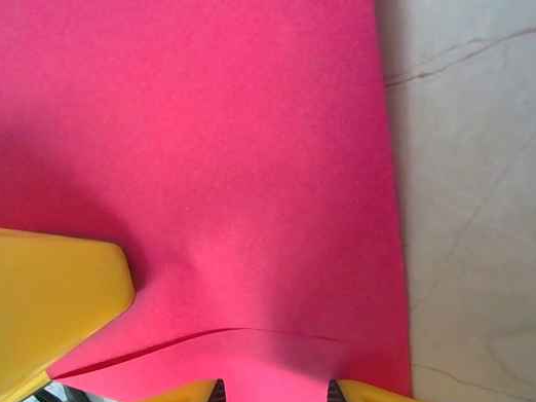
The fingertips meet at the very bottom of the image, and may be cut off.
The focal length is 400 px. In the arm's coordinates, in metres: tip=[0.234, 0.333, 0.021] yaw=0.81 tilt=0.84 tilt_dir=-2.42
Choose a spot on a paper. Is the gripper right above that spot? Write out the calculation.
Paper: at (206, 136)
Where the gripper would land: (303, 383)
Gap right in the image: about -0.023 m
Gap up in the image: about 0.057 m
Image right, in the arm's axes = (cos(yaw), sin(yaw)) = (cos(0.81), sin(0.81)) = (0.689, 0.724)
Image up, in the arm's axes = (-sin(yaw), cos(yaw)) = (-0.724, 0.689)
Move = gap right * image right + gap up * image up = -0.023 * (0.689, 0.724) + 0.057 * (-0.724, 0.689) = (-0.057, 0.023) m
Target = tip + move = (0.234, 0.333) + (-0.057, 0.023) = (0.177, 0.356) m
Distance to move = sqrt((-0.057)^2 + 0.023^2) = 0.061 m
Lined up (within 0.02 m)? 0.061 >= 0.02, so no
